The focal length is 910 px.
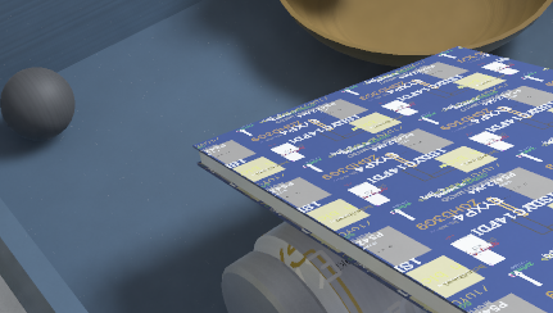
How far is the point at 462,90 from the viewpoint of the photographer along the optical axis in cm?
39.2

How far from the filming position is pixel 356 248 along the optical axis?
0.291m

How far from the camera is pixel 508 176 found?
0.311 metres

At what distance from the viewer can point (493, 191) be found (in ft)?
0.993

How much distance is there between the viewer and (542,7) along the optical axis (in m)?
0.495

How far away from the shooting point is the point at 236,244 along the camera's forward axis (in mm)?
438

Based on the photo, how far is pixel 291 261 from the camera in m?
0.336

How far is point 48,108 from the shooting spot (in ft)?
1.565
